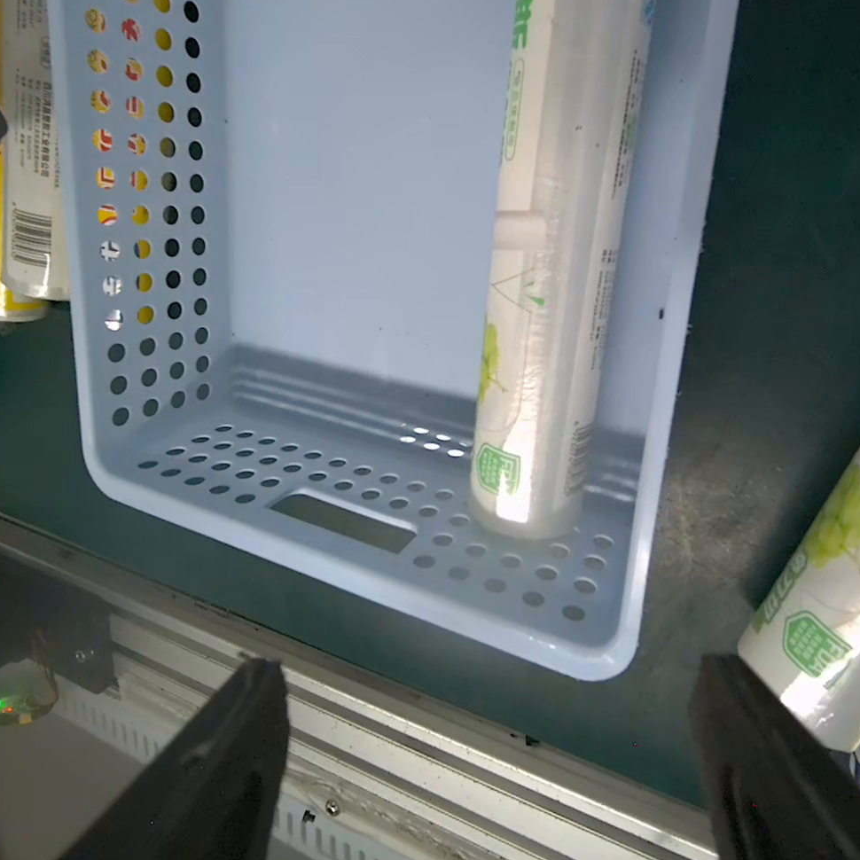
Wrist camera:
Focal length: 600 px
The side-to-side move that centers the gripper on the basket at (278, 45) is 0.097 metres left.
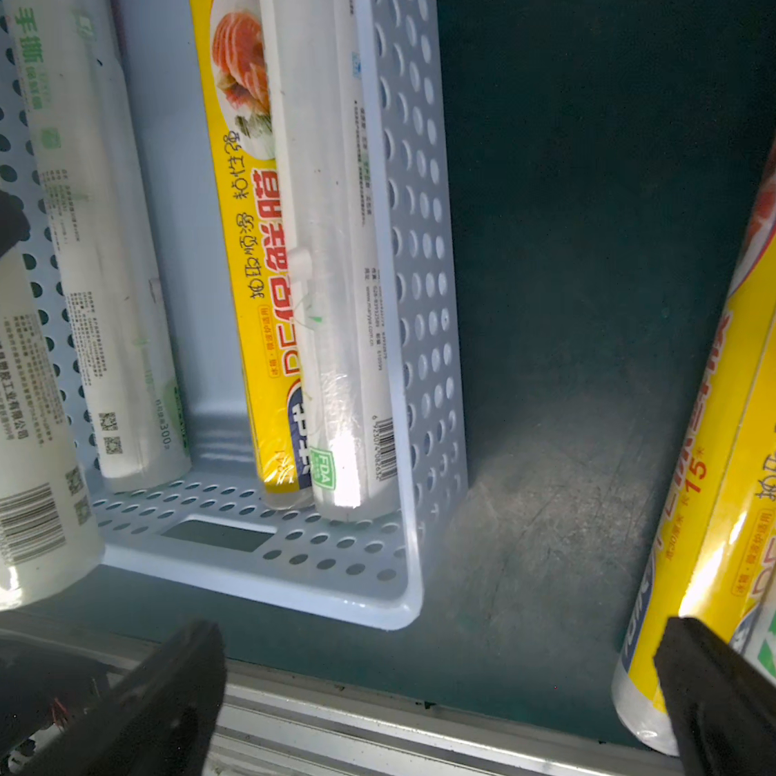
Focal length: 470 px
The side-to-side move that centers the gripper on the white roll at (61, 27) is 0.189 metres left.
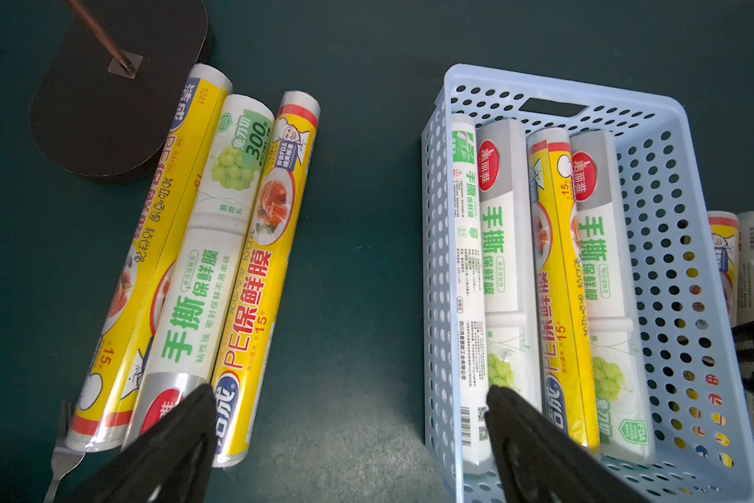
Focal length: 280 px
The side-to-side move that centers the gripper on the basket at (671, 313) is 0.307 metres right.
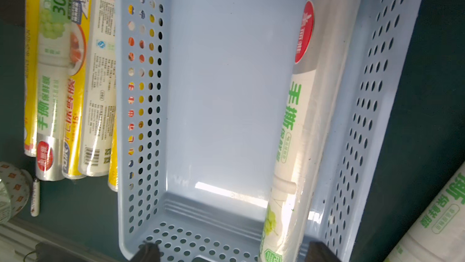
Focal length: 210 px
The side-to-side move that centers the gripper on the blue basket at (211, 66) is 0.025 metres left.
